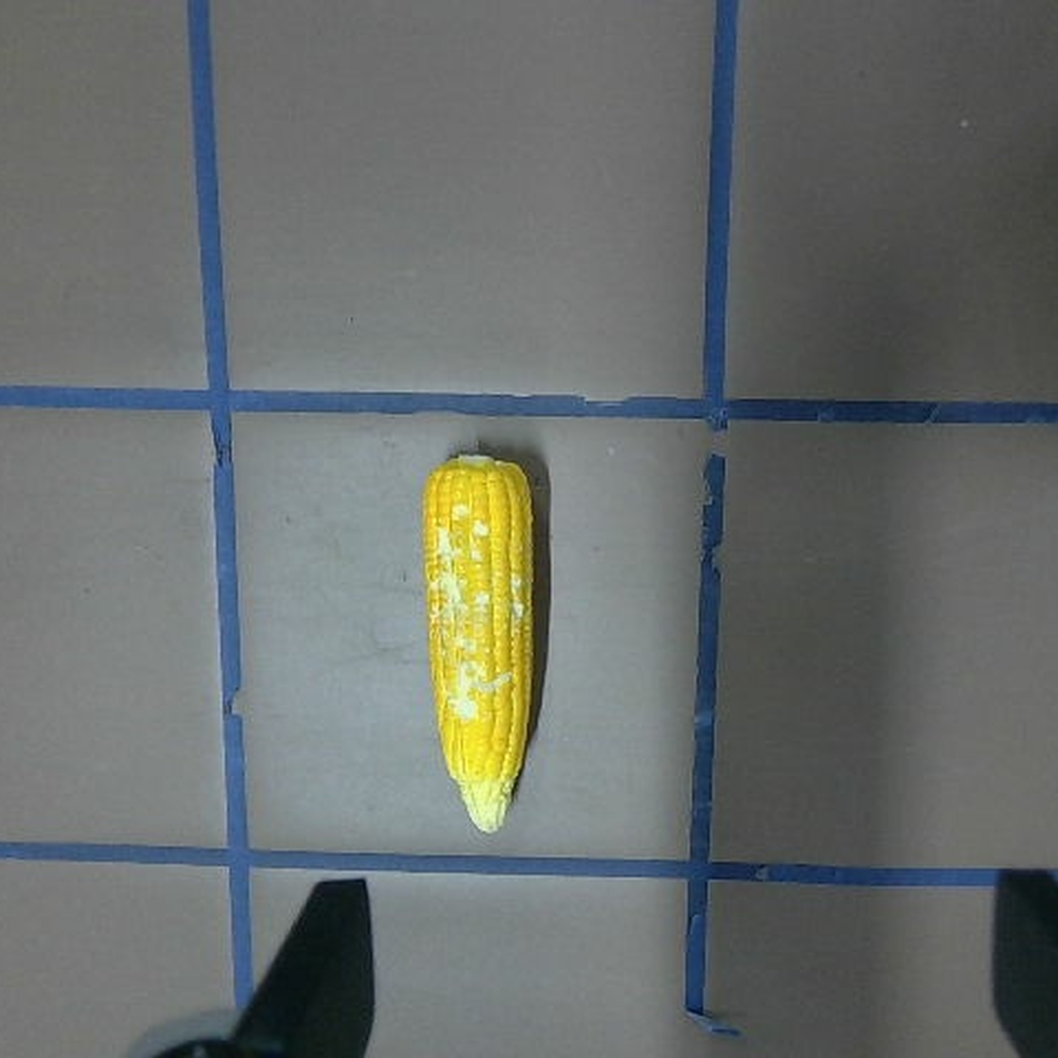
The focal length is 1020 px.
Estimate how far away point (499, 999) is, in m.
0.55
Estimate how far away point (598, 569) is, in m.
0.51
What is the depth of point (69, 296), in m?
0.49
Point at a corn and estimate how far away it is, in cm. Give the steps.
Position in the image: (479, 545)
Endpoints: (478, 457), (478, 827)
Size in pixels = 827 - 457 = 370 px
Physical size ≈ 18.4 cm
Depth = focal length · physical size / size in pixels = 1020 · 18.4 / 370 = 50.7 cm
